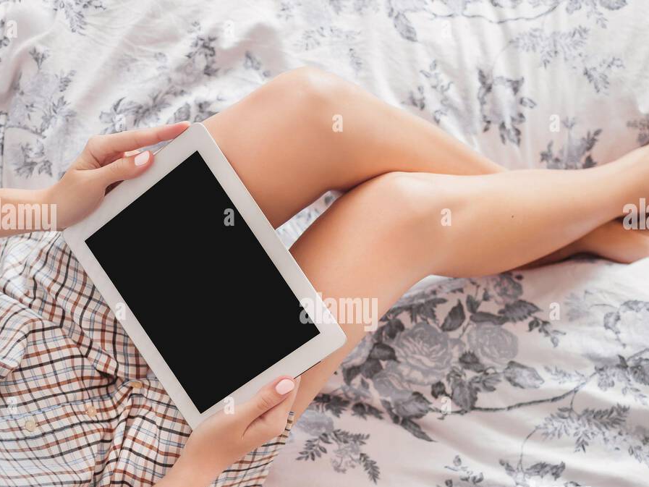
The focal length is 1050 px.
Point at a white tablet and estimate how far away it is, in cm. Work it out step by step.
Location: (202, 279)
Endpoints: (134, 181), (270, 381)
Size in the image = sqrt((270 - 134)^2 + (381 - 181)^2) = 242 px
Physical size ≈ 23.3 cm
Depth = focal length * physical size / size in the image = 1050 * 23.3 / 242 = 101.1 cm
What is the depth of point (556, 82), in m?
1.244
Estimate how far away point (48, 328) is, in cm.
105.6
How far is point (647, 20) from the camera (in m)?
1.226
